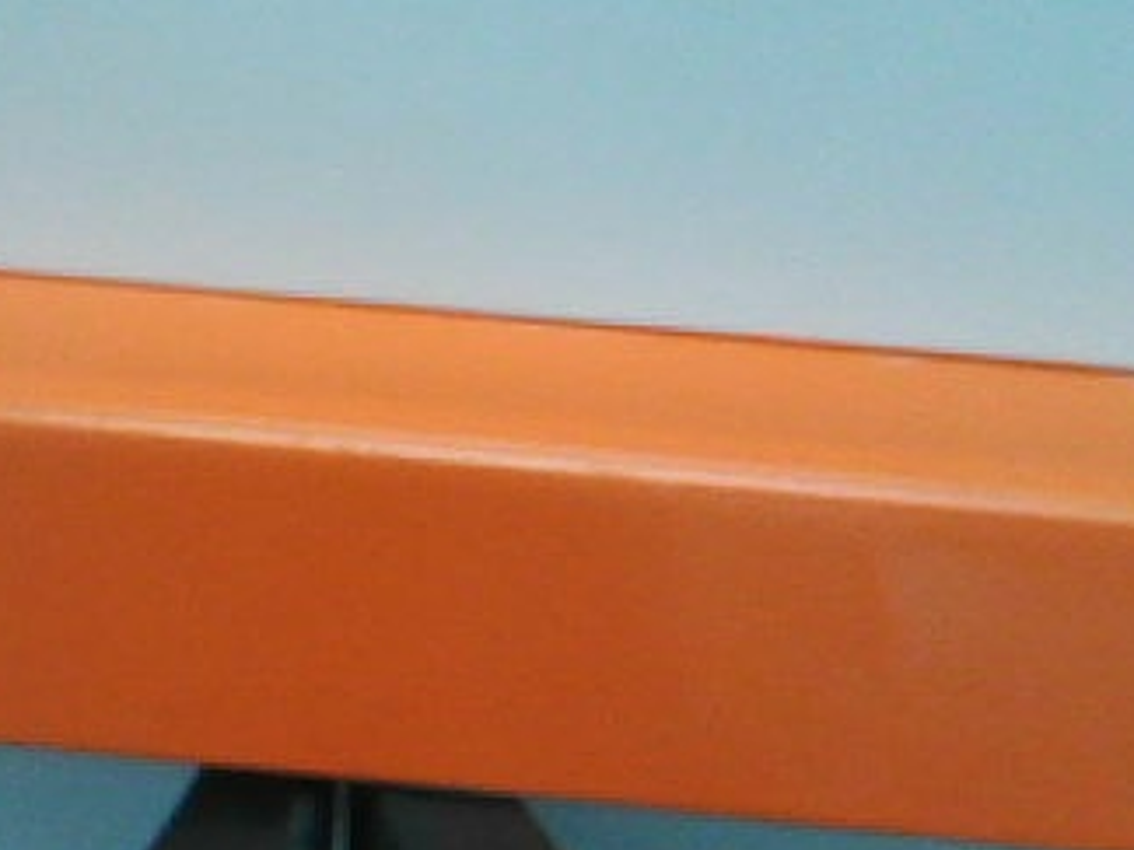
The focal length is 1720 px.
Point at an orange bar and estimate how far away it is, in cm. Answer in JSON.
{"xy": [1086, 610], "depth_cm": 9.2}
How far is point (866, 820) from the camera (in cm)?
9.6
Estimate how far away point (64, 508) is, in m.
0.095
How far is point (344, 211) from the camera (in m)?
0.115
